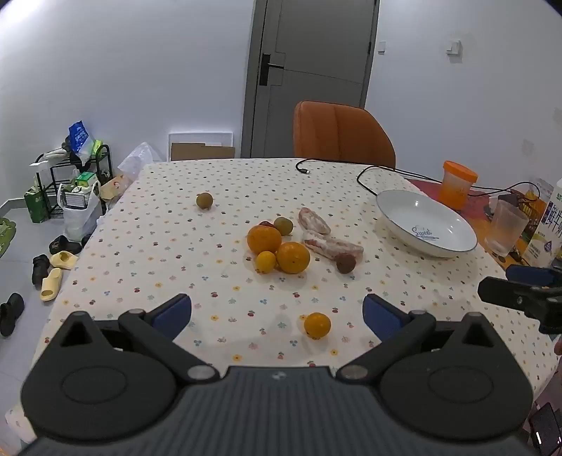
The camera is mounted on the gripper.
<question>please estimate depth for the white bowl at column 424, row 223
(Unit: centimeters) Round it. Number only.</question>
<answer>46</answer>
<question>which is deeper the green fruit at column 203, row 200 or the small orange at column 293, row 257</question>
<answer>green fruit</answer>
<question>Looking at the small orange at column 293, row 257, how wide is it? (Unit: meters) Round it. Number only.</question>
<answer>0.04</answer>
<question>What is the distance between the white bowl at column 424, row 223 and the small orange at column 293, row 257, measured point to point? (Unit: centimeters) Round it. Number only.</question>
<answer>32</answer>
